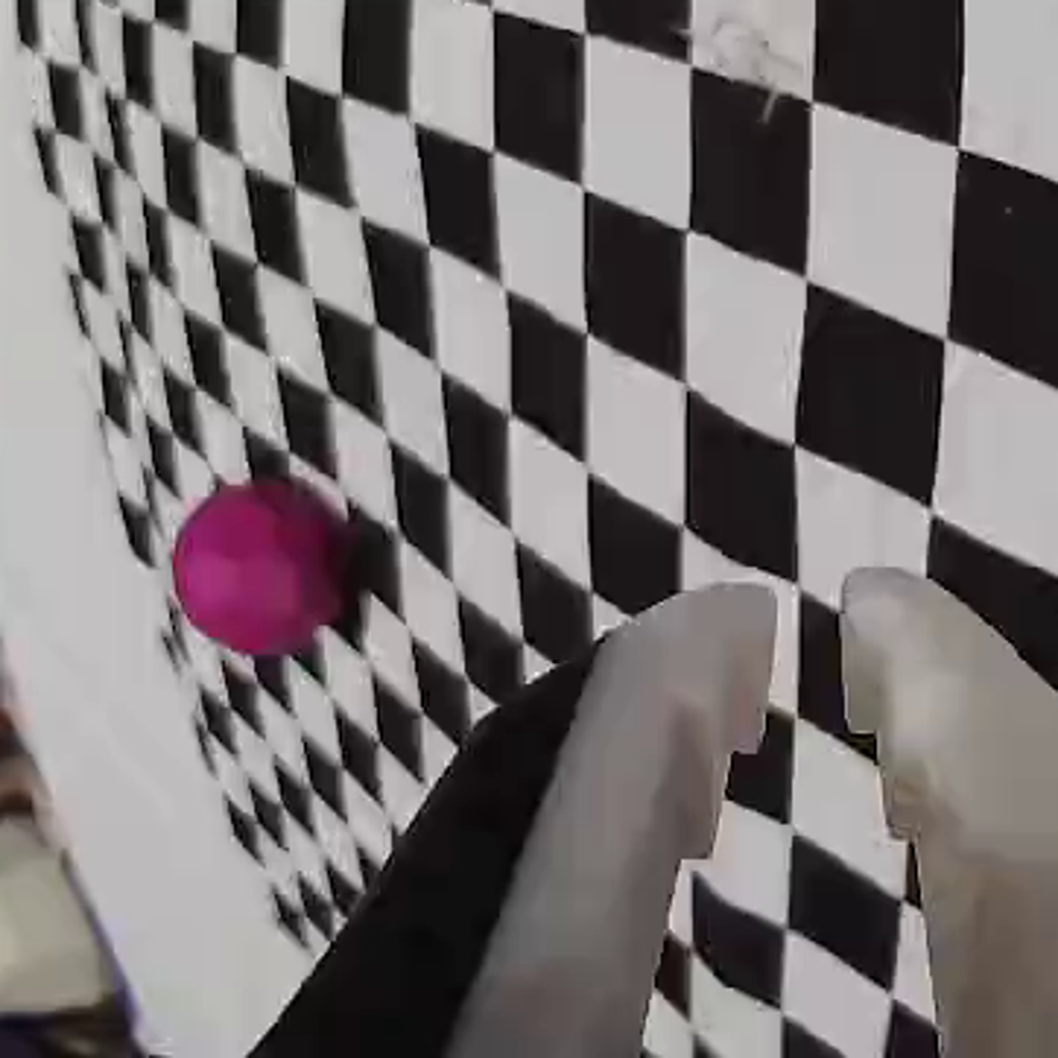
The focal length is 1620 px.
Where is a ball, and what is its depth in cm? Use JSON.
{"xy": [258, 559], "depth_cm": 27.8}
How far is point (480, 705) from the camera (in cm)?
27.0
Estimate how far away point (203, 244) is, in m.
0.30
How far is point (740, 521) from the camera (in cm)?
19.5
